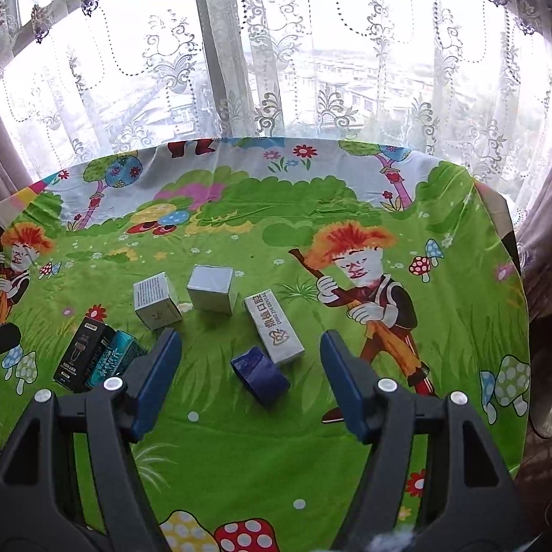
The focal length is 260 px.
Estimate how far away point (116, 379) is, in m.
0.074
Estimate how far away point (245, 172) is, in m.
0.450
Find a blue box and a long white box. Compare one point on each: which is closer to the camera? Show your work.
Blue box: at (260, 375), depth ≈ 20.1 cm
Long white box: at (273, 329), depth ≈ 24.0 cm
Depths: 20.1 < 24.0
Closer to the camera: blue box
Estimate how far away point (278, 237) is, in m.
0.352
